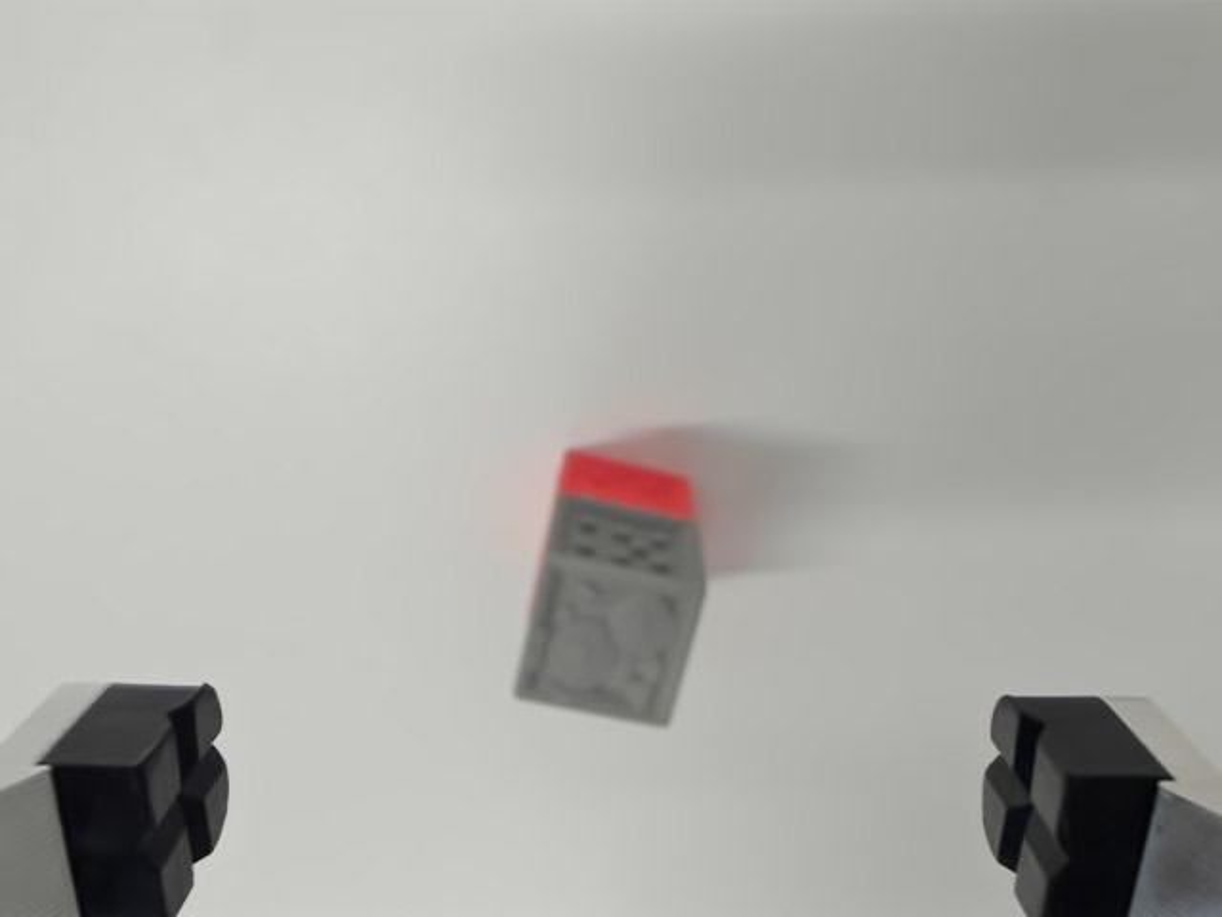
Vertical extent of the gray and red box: 107 millimetres
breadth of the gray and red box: 53 millimetres
